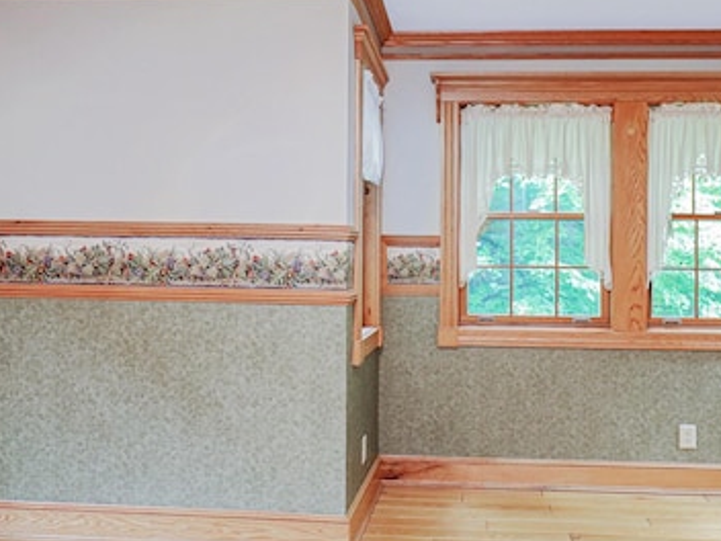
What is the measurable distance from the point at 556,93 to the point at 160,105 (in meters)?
2.10

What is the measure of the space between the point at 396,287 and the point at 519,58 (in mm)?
1427

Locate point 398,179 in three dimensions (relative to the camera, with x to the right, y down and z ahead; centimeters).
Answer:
(22, -50, 446)

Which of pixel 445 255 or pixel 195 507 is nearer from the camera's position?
pixel 195 507

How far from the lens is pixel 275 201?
3407mm

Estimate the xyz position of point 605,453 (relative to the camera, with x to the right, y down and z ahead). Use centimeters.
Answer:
(134, 100, 426)

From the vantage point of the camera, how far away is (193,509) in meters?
3.45

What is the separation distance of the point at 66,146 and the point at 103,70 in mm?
359

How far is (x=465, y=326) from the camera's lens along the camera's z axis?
4443mm

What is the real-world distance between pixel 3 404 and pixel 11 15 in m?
1.67

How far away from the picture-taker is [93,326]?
139 inches

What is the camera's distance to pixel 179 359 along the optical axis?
11.4 feet

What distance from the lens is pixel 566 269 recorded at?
4425mm

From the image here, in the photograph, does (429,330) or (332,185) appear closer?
(332,185)

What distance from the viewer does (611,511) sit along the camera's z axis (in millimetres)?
3863

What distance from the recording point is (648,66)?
4.27 metres

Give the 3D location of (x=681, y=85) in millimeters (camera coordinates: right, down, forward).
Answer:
(1723, -995, 4219)

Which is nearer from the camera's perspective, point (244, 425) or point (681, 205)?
point (244, 425)

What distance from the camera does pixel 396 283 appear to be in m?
4.47

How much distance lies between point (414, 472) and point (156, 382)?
1606 millimetres

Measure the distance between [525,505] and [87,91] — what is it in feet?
9.27
